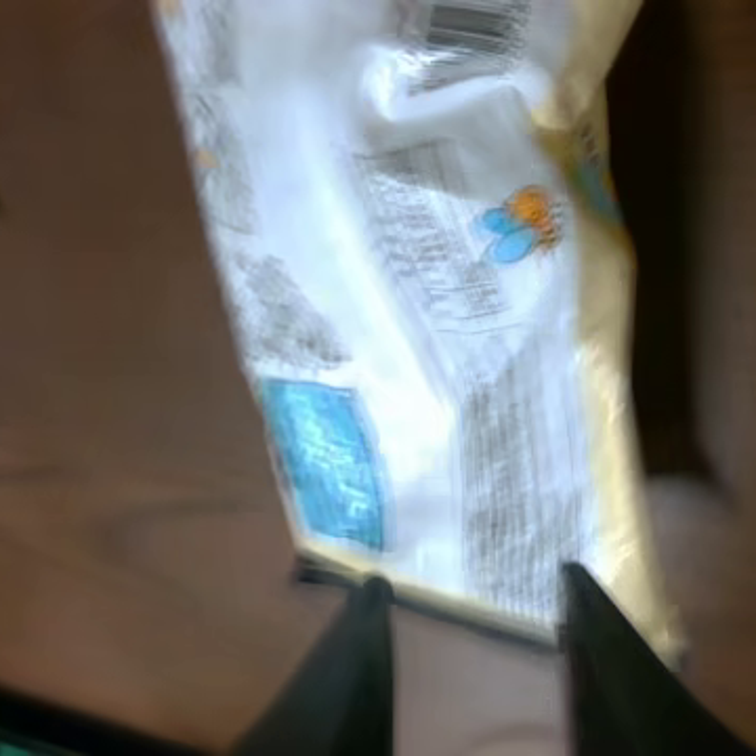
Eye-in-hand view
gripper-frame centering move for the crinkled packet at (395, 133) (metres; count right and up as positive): -0.014, 0.058
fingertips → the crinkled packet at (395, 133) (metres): 0.102
